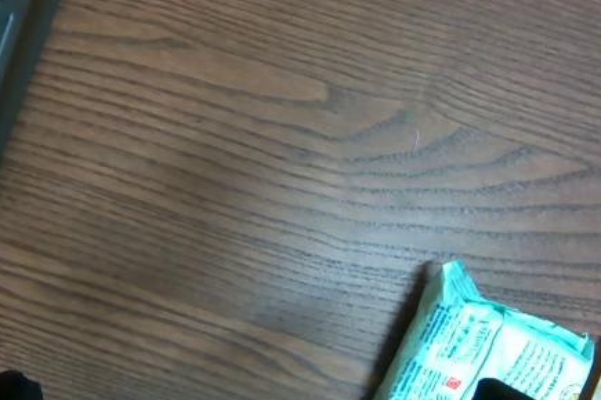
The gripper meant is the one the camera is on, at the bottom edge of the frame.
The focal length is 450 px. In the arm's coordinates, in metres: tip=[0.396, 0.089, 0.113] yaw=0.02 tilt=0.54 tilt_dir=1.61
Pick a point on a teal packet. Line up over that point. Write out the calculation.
Teal packet: pixel (474, 341)
Going straight down, the gripper lands at: (251, 331)
Error right in the image ≈ 0.091 m
Error up in the image ≈ 0.000 m
Image right, in the arm's axes = (cos(yaw), sin(yaw)) = (cos(0.02), sin(0.02)) = (1.000, 0.020)
Image up, in the arm's axes = (-sin(yaw), cos(yaw)) = (-0.020, 1.000)
Move = error right × image right + error up × image up = 0.091 × (1.000, 0.020) + 0.000 × (-0.020, 1.000) = (0.091, 0.002) m
Target = tip + move = (0.396, 0.089) + (0.091, 0.002) = (0.487, 0.091) m
Distance to move = √(0.091² + 0.002²) = 0.091 m
Lined up before moving (within 0.02 m)? 0.091 ≥ 0.02, so no
